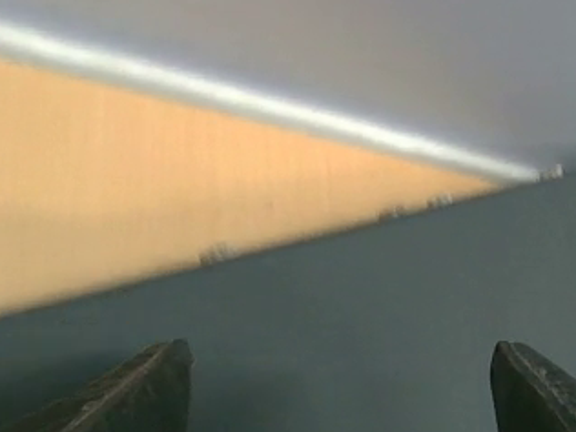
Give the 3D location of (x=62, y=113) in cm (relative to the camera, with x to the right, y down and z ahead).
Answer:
(-6.5, -2.9, 22.0)

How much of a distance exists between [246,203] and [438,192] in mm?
87

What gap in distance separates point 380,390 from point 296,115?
117 millimetres

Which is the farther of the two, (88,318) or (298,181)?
(298,181)

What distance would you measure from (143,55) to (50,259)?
7.6 cm

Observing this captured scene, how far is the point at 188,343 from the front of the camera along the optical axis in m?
0.162

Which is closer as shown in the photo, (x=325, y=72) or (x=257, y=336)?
(x=257, y=336)

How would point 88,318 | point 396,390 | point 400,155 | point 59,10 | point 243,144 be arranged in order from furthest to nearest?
point 400,155
point 243,144
point 59,10
point 396,390
point 88,318

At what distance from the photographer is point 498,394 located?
5.39 inches

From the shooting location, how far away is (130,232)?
215 millimetres

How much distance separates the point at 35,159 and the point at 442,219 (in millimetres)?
118

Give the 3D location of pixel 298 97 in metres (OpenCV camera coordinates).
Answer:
(0.004, -0.042, 0.263)

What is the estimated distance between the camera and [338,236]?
7.60 inches

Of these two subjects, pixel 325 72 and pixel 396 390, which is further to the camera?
pixel 325 72

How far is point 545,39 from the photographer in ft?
0.793

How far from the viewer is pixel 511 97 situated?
27.4 centimetres

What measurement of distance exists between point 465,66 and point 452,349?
11.1cm

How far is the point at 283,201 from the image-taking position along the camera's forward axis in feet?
0.807

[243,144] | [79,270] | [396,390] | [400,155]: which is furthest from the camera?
[400,155]

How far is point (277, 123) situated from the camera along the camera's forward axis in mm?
257

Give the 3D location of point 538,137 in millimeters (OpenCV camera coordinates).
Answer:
(108, -34, 300)

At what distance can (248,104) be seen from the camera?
0.253 m

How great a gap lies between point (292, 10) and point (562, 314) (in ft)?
0.424
